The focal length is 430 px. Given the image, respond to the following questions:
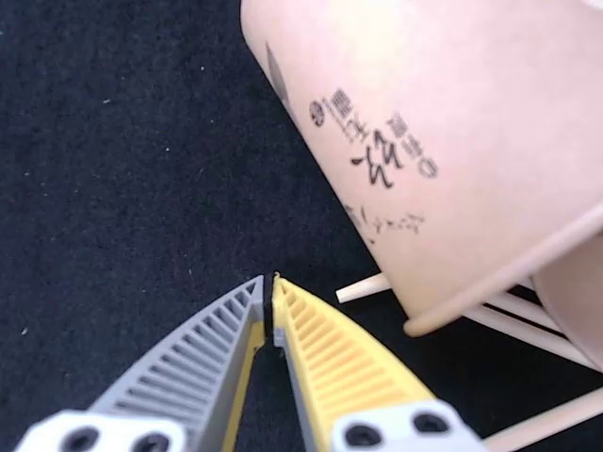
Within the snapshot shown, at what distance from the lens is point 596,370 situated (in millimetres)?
129

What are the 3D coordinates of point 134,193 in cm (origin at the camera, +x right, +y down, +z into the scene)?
(-4.8, -0.8, 13.1)

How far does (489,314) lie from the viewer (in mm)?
129

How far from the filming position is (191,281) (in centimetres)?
13.0

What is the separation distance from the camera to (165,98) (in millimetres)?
133

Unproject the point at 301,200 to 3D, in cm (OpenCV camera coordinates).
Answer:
(0.3, -0.6, 13.2)

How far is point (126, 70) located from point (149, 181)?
3.6 cm

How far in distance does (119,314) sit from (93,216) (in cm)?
3.1

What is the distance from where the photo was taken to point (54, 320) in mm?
129

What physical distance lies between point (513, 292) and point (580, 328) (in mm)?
21

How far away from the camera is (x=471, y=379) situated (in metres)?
0.13

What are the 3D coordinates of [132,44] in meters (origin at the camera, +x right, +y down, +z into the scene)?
(-0.050, -0.055, 0.135)

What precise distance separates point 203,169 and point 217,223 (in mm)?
17

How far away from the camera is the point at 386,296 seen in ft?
0.43

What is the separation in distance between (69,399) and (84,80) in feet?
0.32

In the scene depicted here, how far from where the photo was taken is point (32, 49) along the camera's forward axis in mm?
134

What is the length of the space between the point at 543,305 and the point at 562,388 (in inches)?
1.04

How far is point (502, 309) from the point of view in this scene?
0.13 meters
